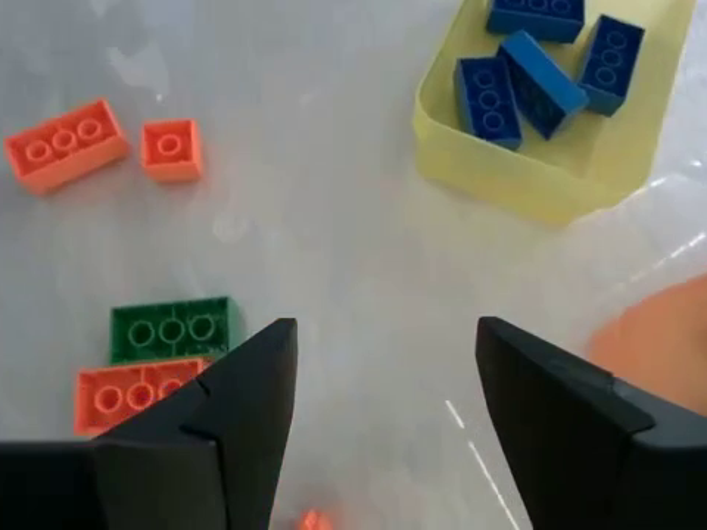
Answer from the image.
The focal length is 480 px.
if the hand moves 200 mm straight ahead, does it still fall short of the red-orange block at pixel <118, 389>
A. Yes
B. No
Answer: B
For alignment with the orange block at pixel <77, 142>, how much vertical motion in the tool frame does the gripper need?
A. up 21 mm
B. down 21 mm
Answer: A
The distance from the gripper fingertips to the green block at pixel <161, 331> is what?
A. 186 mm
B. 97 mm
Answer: A
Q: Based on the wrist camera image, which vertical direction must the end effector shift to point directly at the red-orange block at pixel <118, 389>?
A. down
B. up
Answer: A
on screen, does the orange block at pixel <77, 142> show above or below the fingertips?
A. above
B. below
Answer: A
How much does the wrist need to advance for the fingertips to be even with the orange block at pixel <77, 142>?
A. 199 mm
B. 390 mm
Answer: A
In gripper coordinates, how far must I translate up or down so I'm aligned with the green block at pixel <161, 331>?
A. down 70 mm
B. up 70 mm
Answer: A
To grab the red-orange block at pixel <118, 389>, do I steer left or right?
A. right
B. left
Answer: B
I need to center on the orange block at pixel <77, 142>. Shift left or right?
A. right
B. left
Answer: B
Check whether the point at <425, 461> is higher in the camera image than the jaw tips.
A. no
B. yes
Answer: A
